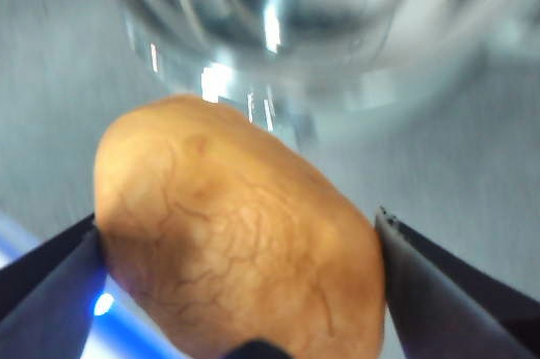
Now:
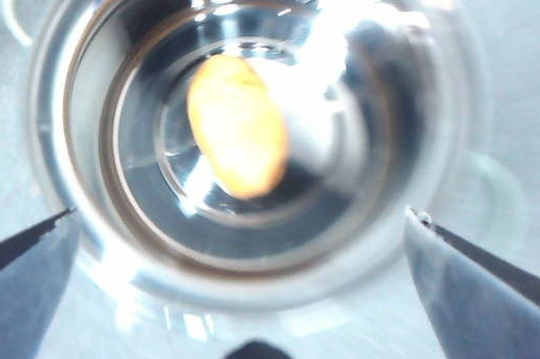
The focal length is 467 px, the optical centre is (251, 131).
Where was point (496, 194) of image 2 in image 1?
out of view
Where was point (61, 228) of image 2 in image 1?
on the gripper
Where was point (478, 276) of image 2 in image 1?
on the gripper
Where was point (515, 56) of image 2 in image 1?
out of view
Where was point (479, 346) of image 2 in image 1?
on the gripper
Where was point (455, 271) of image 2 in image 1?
on the gripper
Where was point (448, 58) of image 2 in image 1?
out of view
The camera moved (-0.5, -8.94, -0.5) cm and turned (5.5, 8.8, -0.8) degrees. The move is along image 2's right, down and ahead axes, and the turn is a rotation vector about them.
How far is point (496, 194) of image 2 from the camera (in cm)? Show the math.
Same point in image 1: out of view, so can't triangulate
Depth ≈ 37.0 cm
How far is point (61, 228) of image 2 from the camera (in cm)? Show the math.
Same point in image 1: it moves with the camera, so can't triangulate
Depth ≈ 11.4 cm
